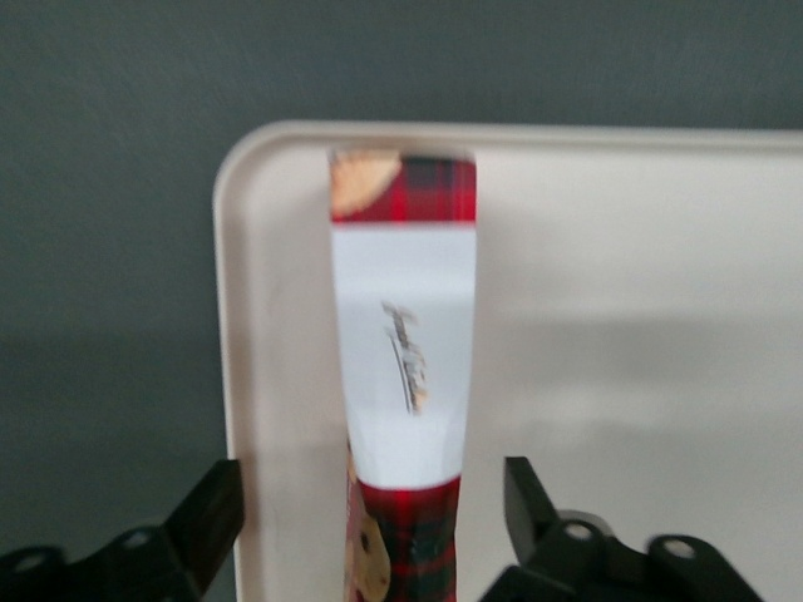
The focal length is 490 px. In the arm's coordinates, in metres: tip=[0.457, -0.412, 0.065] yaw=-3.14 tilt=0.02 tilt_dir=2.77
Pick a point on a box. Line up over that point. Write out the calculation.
Box: at (404, 326)
Where the gripper would land: (368, 463)
Gap right in the image ≈ 0.011 m
Gap up in the image ≈ 0.055 m
Image right, in the arm's axes = (cos(yaw), sin(yaw)) = (cos(-3.14), sin(-3.14)) = (-1.000, -0.002)
Image up, in the arm's axes = (-sin(yaw), cos(yaw)) = (0.002, -1.000)
Move = gap right × image right + gap up × image up = 0.011 × (-1.000, -0.002) + 0.055 × (0.002, -1.000) = (-0.011, -0.055) m
New position = tip + move = (0.457, -0.412) + (-0.011, -0.055) = (0.446, -0.467) m
Distance to move = √((-0.011)² + (-0.055)²) = 0.056 m
Lined up before the move (within 0.02 m)? 0.056 ≥ 0.02, so no
